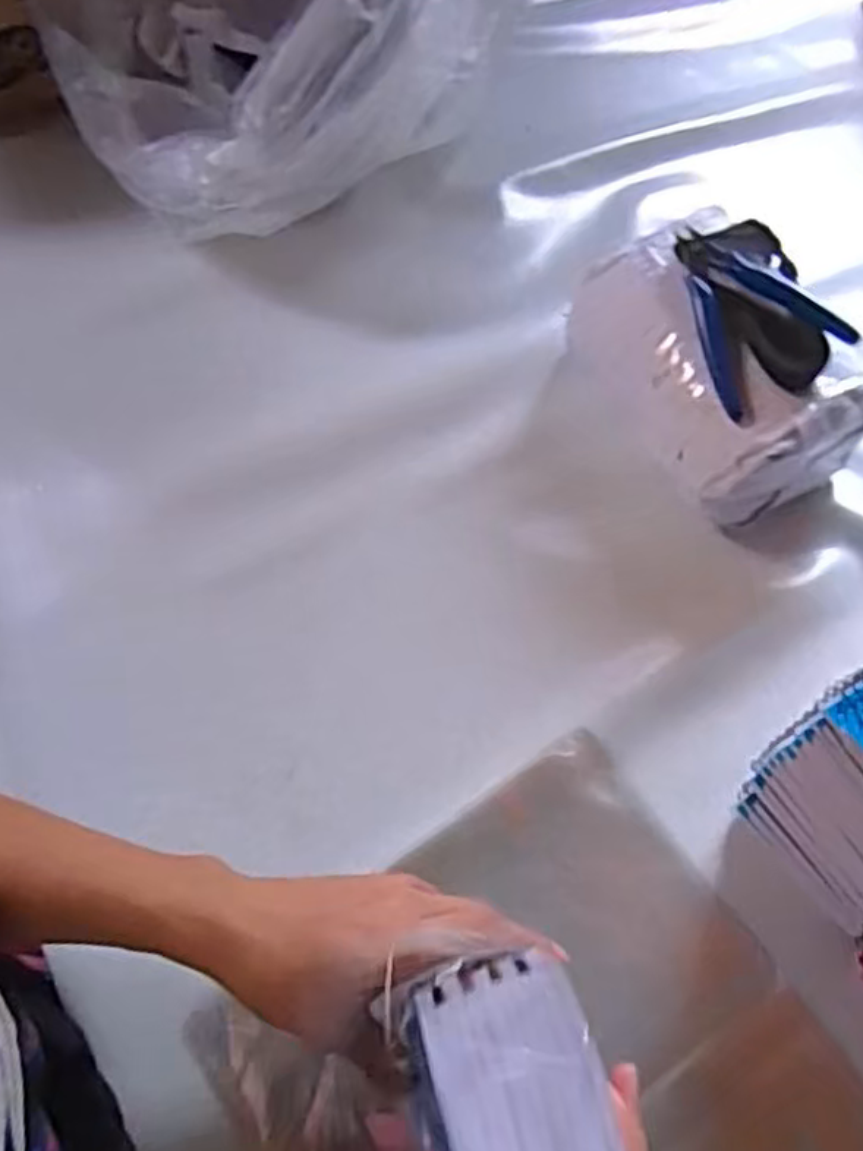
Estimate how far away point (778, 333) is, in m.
0.541
